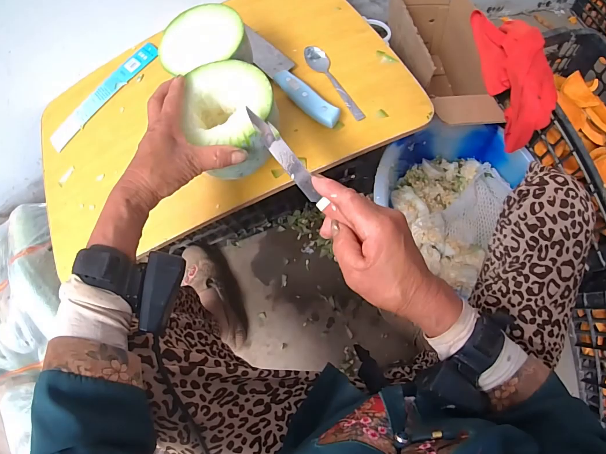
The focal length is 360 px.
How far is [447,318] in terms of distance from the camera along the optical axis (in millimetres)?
276

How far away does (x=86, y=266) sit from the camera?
240 millimetres

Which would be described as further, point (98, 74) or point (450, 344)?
point (98, 74)

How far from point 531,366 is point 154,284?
0.35 meters

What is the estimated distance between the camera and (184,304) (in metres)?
0.52

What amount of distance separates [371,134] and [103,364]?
395mm

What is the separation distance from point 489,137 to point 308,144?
43.6 centimetres

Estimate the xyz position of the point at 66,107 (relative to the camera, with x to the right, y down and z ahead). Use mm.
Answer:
(-424, -234, 522)

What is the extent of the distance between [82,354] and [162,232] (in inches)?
9.89

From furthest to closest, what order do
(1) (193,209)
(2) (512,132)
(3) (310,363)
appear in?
(3) (310,363)
(2) (512,132)
(1) (193,209)

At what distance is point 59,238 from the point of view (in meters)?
0.46

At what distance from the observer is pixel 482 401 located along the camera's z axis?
264mm

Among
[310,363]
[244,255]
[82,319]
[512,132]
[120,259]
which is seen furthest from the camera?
[244,255]

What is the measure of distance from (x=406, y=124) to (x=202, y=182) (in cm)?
27.9

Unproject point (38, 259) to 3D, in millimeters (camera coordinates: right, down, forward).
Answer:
(-485, 50, 523)

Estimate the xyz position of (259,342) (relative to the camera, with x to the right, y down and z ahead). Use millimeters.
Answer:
(-86, 231, 683)

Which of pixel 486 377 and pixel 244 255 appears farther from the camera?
pixel 244 255

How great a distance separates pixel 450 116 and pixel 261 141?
14.49 inches

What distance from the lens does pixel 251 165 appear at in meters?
0.38

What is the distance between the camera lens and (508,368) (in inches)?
10.37

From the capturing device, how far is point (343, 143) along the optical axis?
44.6 cm

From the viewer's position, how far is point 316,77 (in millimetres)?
477
